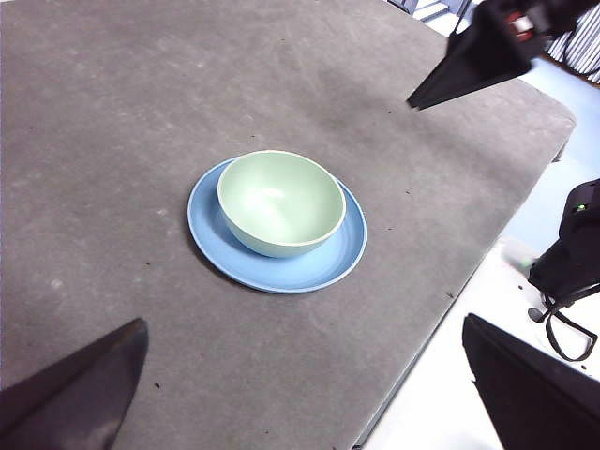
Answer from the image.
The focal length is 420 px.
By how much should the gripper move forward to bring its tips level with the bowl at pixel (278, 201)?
383 mm.

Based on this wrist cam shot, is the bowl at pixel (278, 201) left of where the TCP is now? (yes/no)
Yes.

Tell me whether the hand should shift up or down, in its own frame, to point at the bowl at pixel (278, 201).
Down.

